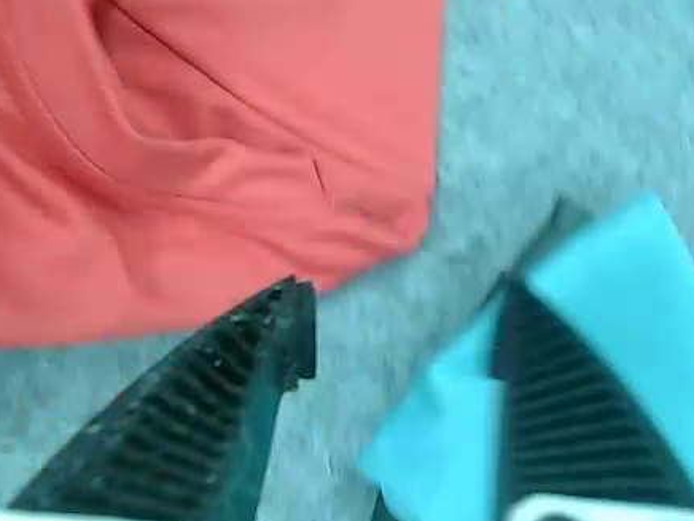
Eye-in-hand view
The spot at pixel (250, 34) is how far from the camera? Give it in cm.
23.6 cm
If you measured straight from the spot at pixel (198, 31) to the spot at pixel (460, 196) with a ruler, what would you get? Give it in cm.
10.8 cm
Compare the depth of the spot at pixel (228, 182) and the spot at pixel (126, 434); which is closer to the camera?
the spot at pixel (126, 434)
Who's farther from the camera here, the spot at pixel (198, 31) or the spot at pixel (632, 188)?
the spot at pixel (632, 188)
